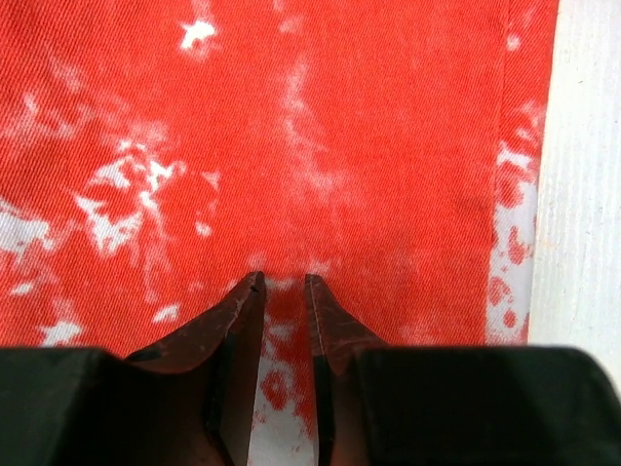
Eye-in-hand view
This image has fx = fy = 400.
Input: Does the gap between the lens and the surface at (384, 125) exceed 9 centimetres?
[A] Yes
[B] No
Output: [A] Yes
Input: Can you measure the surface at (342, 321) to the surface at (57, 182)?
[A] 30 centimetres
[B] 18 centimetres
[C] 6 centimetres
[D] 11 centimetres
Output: [D] 11 centimetres
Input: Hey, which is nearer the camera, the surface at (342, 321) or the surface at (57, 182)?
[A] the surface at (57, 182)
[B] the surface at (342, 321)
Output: [B] the surface at (342, 321)
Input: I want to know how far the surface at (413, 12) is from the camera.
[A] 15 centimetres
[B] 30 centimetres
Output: [A] 15 centimetres
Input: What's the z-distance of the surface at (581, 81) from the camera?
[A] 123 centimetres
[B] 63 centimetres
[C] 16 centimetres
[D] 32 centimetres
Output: [C] 16 centimetres
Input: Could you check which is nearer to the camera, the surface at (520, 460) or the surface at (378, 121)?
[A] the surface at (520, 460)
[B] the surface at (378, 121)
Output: [A] the surface at (520, 460)
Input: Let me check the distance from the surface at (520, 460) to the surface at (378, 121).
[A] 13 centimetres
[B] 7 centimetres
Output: [A] 13 centimetres
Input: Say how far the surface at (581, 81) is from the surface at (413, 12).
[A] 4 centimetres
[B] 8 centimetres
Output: [B] 8 centimetres
